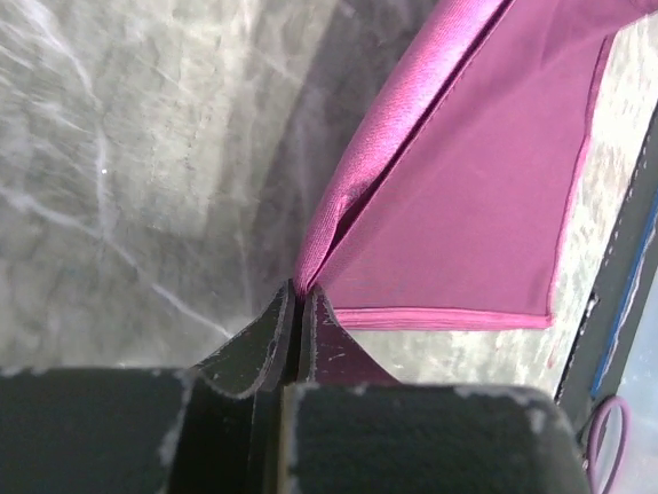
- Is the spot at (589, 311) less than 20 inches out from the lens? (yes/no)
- Yes.
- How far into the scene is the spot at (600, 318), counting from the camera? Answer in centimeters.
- 38.1 centimeters.
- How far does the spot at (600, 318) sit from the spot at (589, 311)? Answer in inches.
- 0.9 inches.
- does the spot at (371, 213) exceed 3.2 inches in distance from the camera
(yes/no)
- Yes.
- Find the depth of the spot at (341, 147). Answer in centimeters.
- 17.9 centimeters.
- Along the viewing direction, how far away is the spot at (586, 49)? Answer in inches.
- 10.7 inches.
